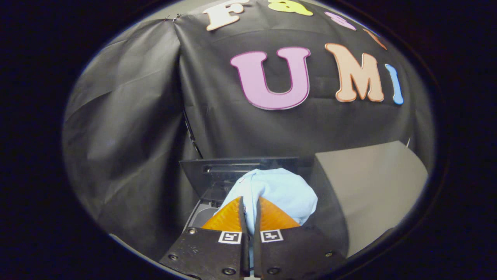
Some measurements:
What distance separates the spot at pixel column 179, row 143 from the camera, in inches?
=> Looks like 19.2 inches.
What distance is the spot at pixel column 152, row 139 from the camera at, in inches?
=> Roughly 14.2 inches from the viewpoint.
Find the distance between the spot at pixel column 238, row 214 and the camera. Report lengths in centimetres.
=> Its depth is about 9.4 centimetres.
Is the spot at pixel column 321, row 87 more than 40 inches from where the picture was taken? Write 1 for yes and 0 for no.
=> 0
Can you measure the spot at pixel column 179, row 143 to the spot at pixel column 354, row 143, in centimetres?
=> About 81.1 centimetres apart.
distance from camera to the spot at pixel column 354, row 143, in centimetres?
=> It's roughly 46.6 centimetres from the lens.
